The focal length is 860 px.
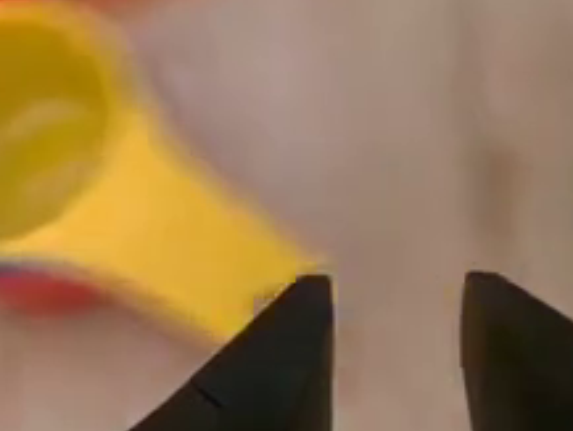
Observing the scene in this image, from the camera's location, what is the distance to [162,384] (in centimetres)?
25.9

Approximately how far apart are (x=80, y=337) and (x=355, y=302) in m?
0.085

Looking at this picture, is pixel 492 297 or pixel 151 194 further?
pixel 151 194

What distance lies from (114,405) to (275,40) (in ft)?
0.433

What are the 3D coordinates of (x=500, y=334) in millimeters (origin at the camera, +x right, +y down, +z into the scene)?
(22, 12, 86)

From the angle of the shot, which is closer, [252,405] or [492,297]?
[252,405]

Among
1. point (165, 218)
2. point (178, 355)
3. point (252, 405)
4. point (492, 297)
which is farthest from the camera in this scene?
point (178, 355)

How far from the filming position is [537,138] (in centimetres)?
27.2

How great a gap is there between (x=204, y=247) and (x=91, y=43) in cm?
6.9

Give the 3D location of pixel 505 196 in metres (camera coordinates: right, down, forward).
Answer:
(0.069, -0.006, 0.266)

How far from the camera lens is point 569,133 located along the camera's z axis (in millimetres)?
271

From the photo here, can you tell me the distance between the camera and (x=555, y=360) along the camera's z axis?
0.259 feet

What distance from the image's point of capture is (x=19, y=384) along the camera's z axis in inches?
10.40

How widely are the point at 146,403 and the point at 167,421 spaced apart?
0.194m

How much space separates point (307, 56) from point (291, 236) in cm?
6.6

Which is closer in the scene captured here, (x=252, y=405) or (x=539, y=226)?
(x=252, y=405)

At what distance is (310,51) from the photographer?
0.294 meters

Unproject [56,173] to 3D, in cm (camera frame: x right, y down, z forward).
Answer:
(-6.9, -1.3, 26.3)

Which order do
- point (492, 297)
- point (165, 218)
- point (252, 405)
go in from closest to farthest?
point (252, 405), point (492, 297), point (165, 218)

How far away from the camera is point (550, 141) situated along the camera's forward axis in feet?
0.890

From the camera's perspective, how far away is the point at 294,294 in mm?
100

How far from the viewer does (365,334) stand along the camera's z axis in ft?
0.841

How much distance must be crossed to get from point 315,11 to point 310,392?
23.9 centimetres
